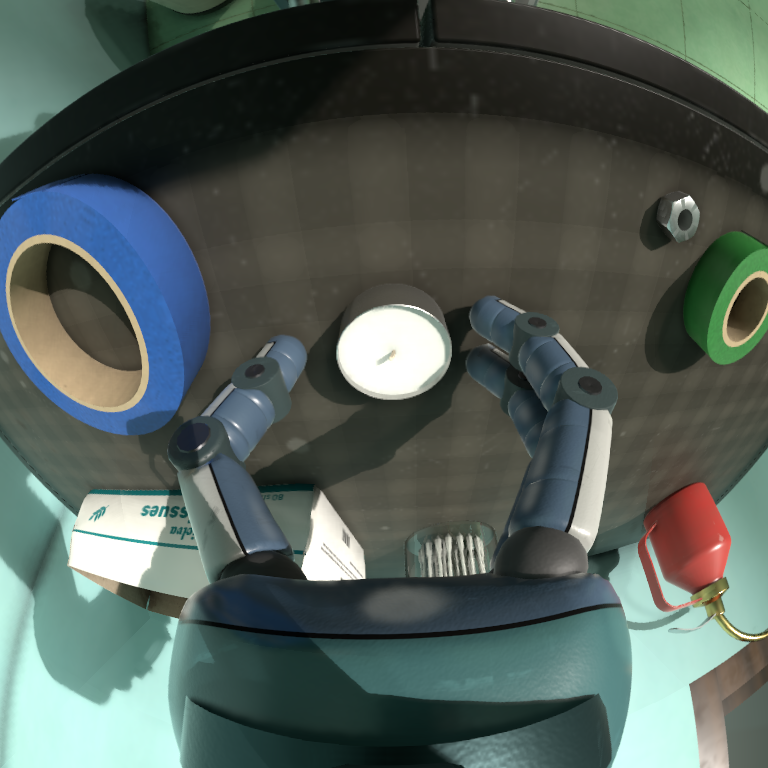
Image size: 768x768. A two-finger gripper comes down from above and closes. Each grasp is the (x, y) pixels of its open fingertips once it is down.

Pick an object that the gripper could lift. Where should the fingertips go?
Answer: [[309, 342], [477, 332]]

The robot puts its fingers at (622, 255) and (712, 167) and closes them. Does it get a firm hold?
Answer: Yes

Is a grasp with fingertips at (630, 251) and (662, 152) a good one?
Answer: No

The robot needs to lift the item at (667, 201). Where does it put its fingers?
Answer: [[658, 261], [687, 166]]

